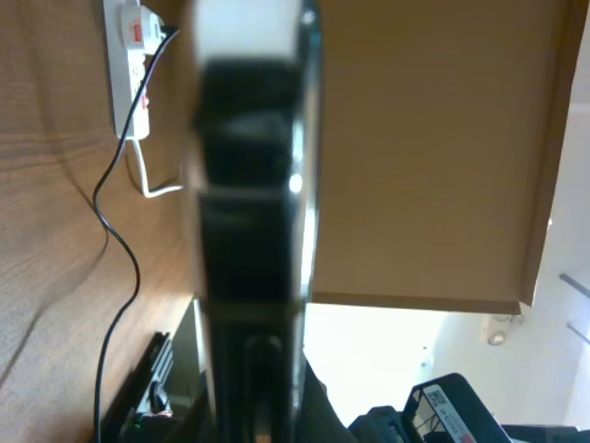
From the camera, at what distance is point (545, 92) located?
0.865 m

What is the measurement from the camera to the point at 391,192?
3.041 ft

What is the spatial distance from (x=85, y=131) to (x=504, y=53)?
2.706ft

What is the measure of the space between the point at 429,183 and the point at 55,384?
80.7 centimetres

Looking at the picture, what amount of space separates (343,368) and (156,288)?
2397mm

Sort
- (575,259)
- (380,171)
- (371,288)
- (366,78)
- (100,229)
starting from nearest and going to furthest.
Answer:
(100,229) → (366,78) → (380,171) → (371,288) → (575,259)

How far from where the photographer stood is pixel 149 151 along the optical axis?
0.596m

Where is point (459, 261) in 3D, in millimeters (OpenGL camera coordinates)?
(389, -95, -971)

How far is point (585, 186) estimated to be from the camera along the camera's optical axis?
2.341m

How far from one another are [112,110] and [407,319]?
2542mm

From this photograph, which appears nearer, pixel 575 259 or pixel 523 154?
pixel 523 154

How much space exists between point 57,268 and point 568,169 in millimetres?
2648

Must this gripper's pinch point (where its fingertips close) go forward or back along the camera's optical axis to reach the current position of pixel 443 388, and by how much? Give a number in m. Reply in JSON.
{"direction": "forward", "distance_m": 0.085}

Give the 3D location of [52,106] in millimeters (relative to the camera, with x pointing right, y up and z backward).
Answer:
(-220, 104, -348)

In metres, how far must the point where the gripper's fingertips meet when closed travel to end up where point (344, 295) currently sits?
0.917

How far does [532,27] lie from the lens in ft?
2.726

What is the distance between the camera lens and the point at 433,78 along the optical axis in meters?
0.858

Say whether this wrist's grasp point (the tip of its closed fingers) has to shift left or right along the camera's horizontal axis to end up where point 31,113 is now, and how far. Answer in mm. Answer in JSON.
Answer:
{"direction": "left", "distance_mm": 214}

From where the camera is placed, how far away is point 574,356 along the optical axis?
8.751ft

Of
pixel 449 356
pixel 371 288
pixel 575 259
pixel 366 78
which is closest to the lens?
pixel 366 78

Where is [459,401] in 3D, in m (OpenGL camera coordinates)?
(0.072, -0.080, -0.179)

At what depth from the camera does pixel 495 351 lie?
272.7cm

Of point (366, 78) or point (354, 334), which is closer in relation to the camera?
point (366, 78)

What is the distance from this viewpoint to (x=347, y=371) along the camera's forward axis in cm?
279.5

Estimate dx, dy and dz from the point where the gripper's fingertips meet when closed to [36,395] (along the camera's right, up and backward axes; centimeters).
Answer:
(-21.7, -11.7, -23.5)

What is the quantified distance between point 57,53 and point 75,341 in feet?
0.922

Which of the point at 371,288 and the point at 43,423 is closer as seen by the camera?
the point at 43,423
